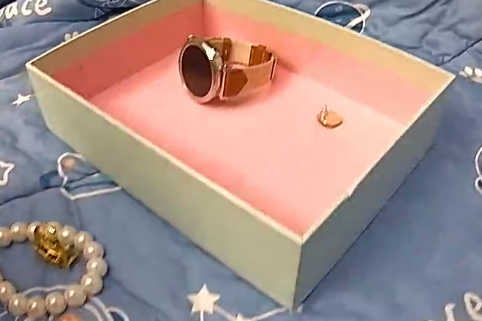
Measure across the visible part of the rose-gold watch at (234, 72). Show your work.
Physical size ≈ 6.1 cm
Edge pixels: (178, 68), (273, 75)
Size in the image = √((273 - 178)² + (75 - 68)²) = 95 px
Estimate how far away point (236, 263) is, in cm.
18.8
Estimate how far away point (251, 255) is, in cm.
17.5
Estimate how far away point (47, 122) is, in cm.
25.7
